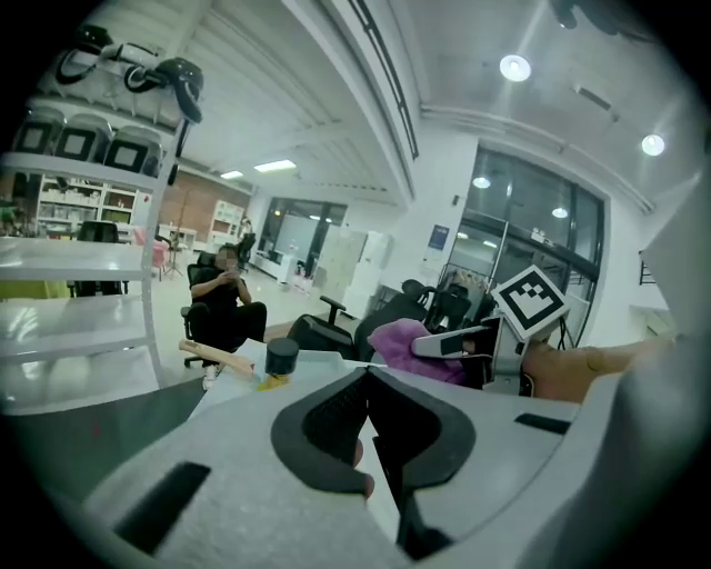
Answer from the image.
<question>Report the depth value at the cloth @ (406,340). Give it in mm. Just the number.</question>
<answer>236</answer>
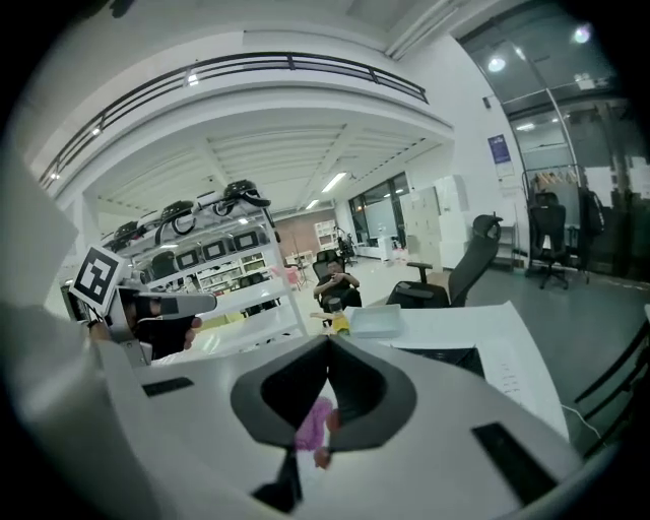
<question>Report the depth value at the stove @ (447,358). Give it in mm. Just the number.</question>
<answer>243</answer>
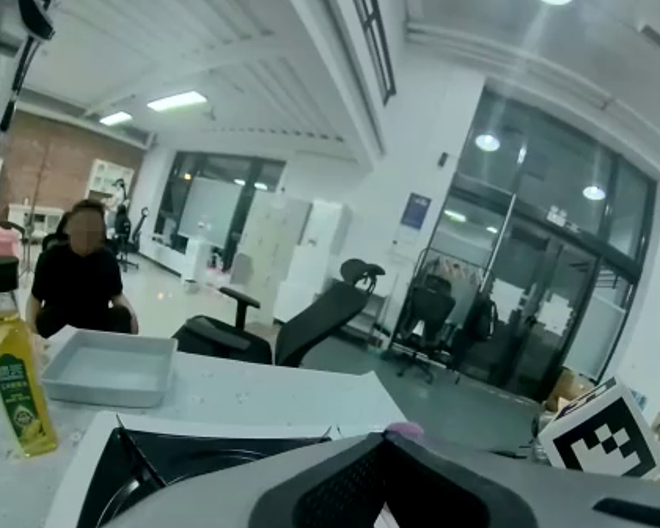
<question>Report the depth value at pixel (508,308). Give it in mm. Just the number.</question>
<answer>2669</answer>
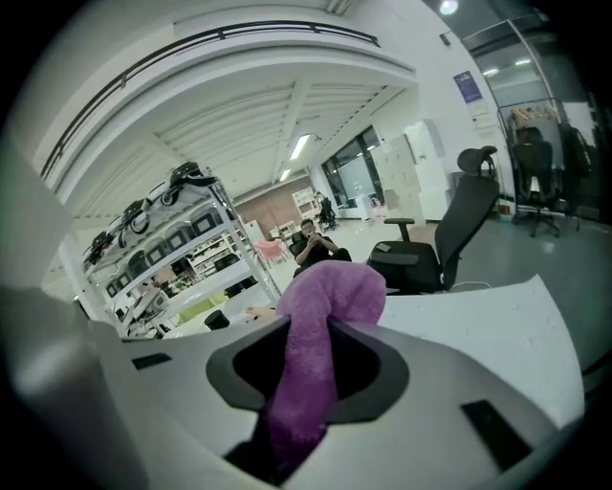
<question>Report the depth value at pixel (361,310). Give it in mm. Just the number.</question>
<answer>103</answer>
